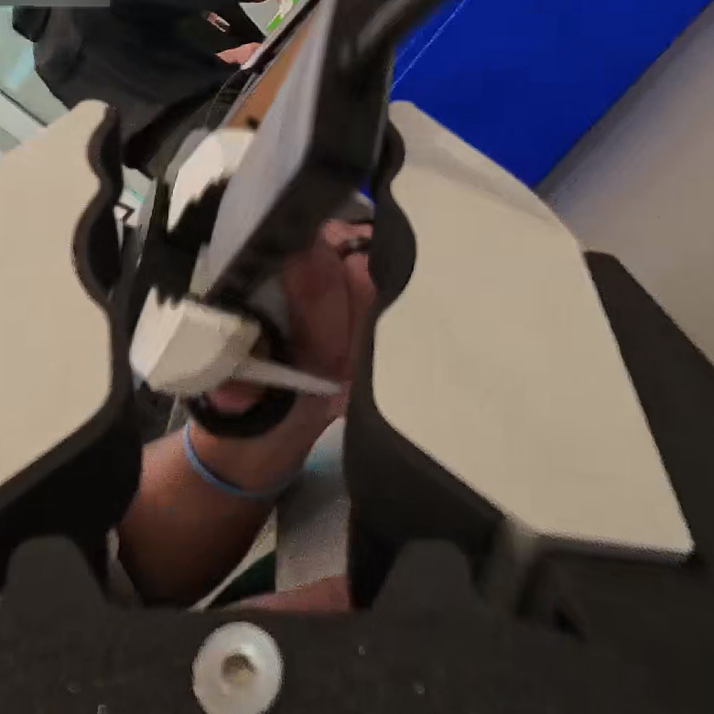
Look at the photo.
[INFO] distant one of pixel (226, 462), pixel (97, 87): Pixel (97, 87).
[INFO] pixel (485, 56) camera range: 37.5 cm.
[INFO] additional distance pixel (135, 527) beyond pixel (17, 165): 33.6 cm.
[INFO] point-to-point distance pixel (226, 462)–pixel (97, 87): 141.1 cm.
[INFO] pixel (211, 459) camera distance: 38.6 cm.
